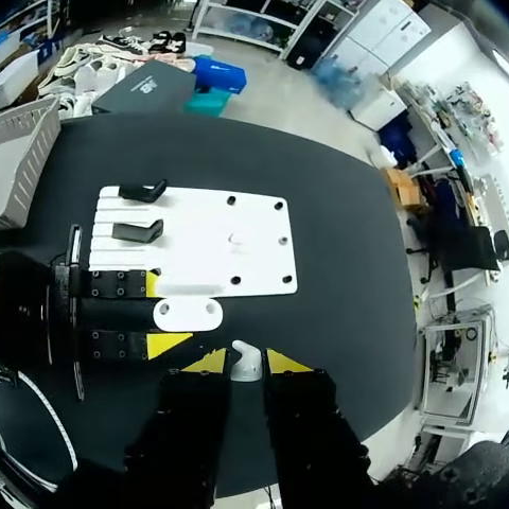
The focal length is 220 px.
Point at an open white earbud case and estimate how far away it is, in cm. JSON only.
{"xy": [194, 311], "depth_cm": 15.4}
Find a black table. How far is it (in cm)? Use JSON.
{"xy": [349, 265], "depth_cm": 39.8}
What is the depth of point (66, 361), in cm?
11.4
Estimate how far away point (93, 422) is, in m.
0.20
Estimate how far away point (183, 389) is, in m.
0.09
